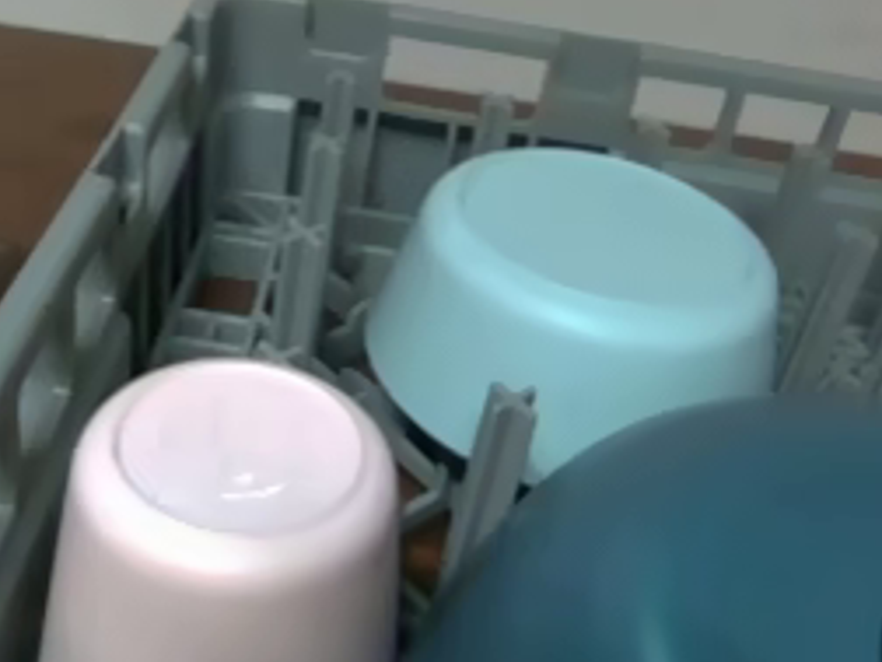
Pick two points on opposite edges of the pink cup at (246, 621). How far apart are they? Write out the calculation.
True span ~ 6.0 cm
Opposite edges: (52, 602), (393, 637)
Span in the image = sqrt((393 - 52)**2 + (637 - 602)**2) = 343 px
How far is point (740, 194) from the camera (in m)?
0.435
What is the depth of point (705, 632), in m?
0.171
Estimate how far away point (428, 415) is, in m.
0.299
